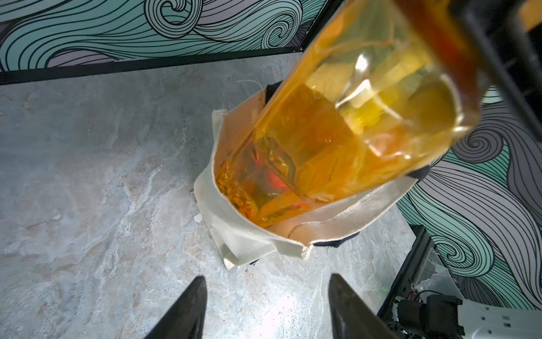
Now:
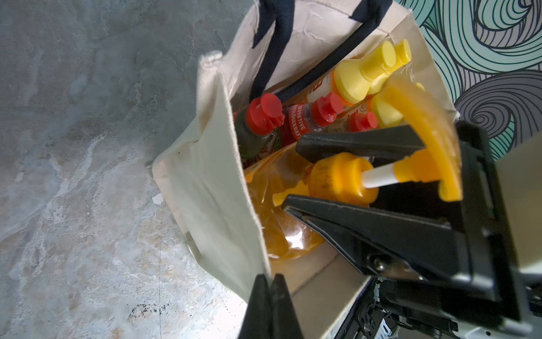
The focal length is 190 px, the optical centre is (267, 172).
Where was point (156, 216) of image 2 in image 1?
[197, 232]
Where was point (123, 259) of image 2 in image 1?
[172, 267]
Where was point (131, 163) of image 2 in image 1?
[179, 189]
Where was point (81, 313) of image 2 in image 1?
[140, 311]
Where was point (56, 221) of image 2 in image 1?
[126, 234]
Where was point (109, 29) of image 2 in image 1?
[165, 90]
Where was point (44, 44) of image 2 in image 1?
[123, 104]
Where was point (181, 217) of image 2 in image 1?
[216, 233]
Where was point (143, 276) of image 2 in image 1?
[187, 282]
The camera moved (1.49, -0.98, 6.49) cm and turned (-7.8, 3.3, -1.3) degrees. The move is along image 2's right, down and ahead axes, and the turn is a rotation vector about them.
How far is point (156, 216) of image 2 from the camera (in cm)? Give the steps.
Same point in image 1: (197, 232)
Lens distortion: small
With the camera's turn undone = (197, 232) rotated by (7.8, -3.3, 1.3) degrees = (186, 204)
Disparity in x = 186 - 156 = 30 px
Pixels from centre = 186 - 267 = -81 px
Depth = (focal length × move right - pixels from centre × move ahead) / disparity = (190 × 1.49 - (-81) × 6.49) / 30 = (283.1 - (-525.69)) / 30 = 808.79 / 30 = 27.0 cm
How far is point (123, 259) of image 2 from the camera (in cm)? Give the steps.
Same point in image 1: (172, 267)
Lens distortion: small, but non-square pixels can throw off triangulation
Depth by eye ≈ 25.1 cm
